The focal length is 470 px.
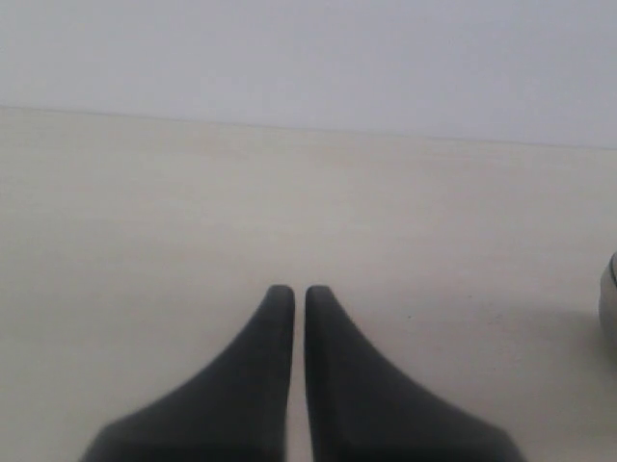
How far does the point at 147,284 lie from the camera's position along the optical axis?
1.289 feet

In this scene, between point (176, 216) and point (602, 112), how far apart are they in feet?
1.881

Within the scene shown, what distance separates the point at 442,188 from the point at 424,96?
0.156 metres

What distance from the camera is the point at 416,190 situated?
1.810 ft

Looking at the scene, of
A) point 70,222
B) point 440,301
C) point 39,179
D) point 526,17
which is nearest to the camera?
point 440,301

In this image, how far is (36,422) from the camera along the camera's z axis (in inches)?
11.32

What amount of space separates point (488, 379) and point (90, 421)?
0.261 metres

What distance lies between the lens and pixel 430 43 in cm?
60.9

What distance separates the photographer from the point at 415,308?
38.8 cm

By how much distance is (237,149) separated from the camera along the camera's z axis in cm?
61.0

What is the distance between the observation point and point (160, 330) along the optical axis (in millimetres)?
352

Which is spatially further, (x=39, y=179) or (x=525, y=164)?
(x=525, y=164)

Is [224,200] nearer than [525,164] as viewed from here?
Yes

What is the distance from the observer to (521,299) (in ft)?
1.331

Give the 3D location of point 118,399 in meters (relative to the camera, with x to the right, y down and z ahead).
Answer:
(-0.119, 0.121, 0.304)

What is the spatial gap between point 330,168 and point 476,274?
22.7cm

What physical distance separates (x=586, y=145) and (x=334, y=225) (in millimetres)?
430

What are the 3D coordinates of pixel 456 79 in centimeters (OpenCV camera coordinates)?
(19.9, -17.3, 63.3)

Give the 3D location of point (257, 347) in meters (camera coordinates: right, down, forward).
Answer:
(-0.009, 0.024, 0.084)

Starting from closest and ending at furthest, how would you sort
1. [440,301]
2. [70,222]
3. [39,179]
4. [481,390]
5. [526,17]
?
[481,390] < [440,301] < [70,222] < [39,179] < [526,17]

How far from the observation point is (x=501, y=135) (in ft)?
2.213

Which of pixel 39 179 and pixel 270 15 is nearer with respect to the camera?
pixel 39 179

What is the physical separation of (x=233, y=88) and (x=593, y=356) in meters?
0.509
